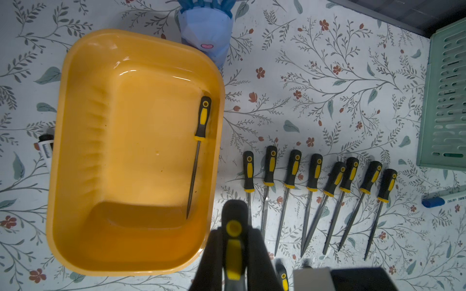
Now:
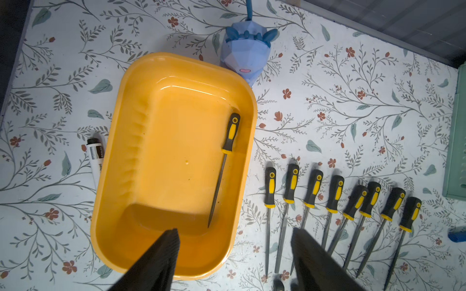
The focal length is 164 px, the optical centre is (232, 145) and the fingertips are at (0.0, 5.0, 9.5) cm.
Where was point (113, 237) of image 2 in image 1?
[78, 241]
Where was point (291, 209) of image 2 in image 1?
[272, 191]
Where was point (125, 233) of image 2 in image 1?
[94, 234]
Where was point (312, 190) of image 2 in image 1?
[291, 171]
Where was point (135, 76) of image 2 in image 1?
[80, 60]
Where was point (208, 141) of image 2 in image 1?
[179, 129]
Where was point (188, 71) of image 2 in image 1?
[145, 51]
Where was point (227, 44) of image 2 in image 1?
[182, 15]
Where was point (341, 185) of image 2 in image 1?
[320, 163]
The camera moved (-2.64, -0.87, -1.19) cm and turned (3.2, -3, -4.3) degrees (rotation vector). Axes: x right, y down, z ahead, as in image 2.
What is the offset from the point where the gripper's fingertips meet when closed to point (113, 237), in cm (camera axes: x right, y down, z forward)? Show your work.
Match in image 1: (78, 241)
Lens distortion: small
Corrected for the turn = (78, 241) rotated by (-3.2, 3, 4.3) degrees = (82, 237)
Shift in x = 82 - 113 = -31 px
Pixels from centre = 82 - 232 = -150 px
Depth = (focal length × move right - pixels from centre × move ahead) / shift = (164 × (-2.64) - (-150) × (-1.19)) / (-31) = (-432.96 - 178.5) / (-31) = -611.46 / (-31) = 19.7 cm
Right of the camera ≈ -14.5 cm
Down from the camera ≈ 10.4 cm
Offset = (right, down, depth) - fingertips = (-14.5, 10.4, 19.7) - (0.0, 5.0, 9.5) = (-14.5, 5.4, 10.2) cm
Would the fingertips close on that exact spot? no
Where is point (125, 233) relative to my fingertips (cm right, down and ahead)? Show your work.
Match in image 1: (94, 234)
Lens distortion: small
Corrected for the turn = (94, 234) rotated by (-3.2, 3, 4.3) degrees = (98, 232)
Shift in x = 98 - 125 = -27 px
Pixels from centre = 98 - 232 = -134 px
Depth = (focal length × move right - pixels from centre × move ahead) / shift = (164 × (-2.64) - (-134) × (-1.19)) / (-27) = (-432.96 - 159.46) / (-27) = -592.42 / (-27) = 21.9 cm
Right of the camera ≈ -14.4 cm
Down from the camera ≈ 11.1 cm
Offset = (right, down, depth) - fingertips = (-14.4, 11.1, 21.9) - (0.0, 5.0, 9.5) = (-14.4, 6.1, 12.4) cm
Would the fingertips close on that exact spot? no
